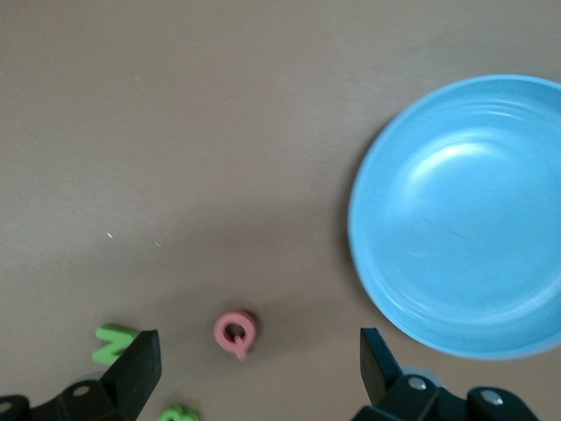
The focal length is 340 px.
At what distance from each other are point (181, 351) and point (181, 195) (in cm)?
13.2

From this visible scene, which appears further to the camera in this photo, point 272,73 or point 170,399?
point 170,399

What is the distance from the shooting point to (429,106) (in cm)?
23.5

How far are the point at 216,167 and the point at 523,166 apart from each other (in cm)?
23.1

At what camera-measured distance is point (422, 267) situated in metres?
0.259

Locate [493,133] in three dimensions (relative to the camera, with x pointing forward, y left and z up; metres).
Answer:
(0.248, -0.156, 0.058)

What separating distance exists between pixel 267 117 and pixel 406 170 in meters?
0.112

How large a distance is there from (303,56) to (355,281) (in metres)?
0.177

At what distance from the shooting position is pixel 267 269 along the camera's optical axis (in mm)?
272

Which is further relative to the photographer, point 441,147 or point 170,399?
point 170,399

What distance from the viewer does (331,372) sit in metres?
0.279

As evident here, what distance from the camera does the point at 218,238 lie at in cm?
27.1

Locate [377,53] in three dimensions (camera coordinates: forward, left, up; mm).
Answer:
(250, -70, 117)

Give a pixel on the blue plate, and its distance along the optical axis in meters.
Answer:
(472, 220), 0.256 meters

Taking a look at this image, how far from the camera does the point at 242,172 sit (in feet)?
0.868

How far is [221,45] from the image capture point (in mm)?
255

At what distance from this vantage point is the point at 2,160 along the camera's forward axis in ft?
0.898
